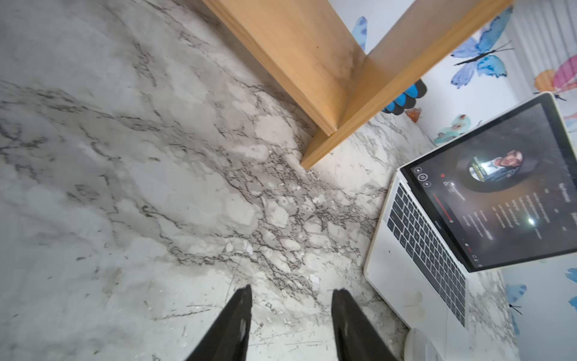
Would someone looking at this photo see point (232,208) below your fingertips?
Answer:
No
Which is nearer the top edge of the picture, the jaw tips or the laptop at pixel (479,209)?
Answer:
The laptop at pixel (479,209)
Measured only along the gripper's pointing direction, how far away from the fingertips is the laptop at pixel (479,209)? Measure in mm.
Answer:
238 millimeters
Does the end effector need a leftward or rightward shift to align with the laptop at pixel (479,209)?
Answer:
Right
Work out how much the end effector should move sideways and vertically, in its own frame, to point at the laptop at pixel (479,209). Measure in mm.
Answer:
Right by 335 millimeters / down by 111 millimeters
